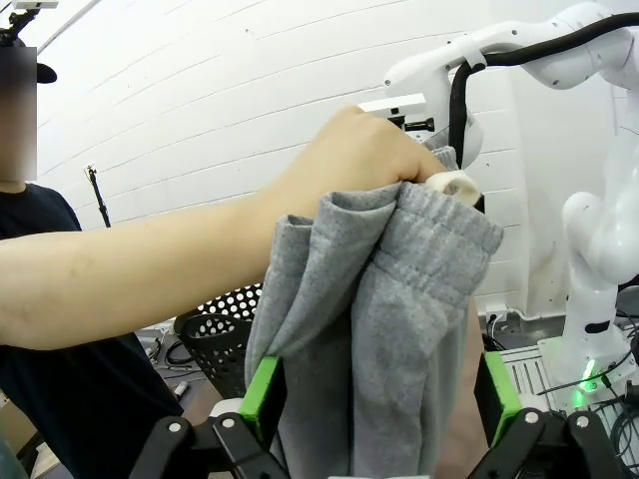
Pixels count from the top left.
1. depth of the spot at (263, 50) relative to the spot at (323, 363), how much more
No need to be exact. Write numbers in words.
Five feet.
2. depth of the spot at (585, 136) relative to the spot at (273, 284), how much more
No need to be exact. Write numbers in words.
Four feet.
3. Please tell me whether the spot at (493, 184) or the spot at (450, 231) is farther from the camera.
The spot at (493, 184).
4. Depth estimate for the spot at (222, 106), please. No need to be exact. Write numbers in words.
Six feet.
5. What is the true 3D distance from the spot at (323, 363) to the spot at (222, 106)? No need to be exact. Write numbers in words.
Six feet.
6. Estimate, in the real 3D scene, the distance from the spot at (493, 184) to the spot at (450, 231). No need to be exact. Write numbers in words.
Six feet.
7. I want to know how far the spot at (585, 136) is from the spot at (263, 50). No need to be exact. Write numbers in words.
Five feet.
